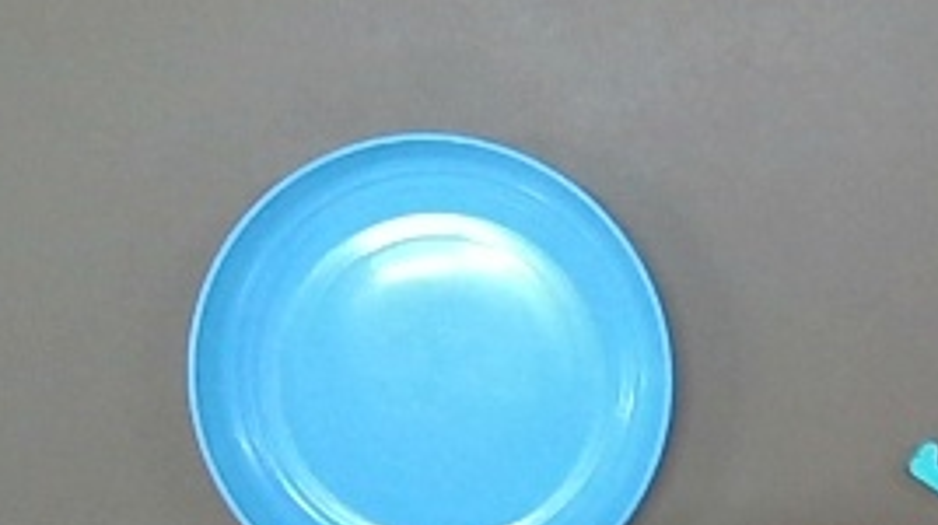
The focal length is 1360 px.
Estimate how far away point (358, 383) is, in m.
0.57
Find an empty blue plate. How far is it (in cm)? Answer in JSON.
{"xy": [435, 376], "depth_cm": 57.2}
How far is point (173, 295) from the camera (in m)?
0.57
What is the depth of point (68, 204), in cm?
57.1
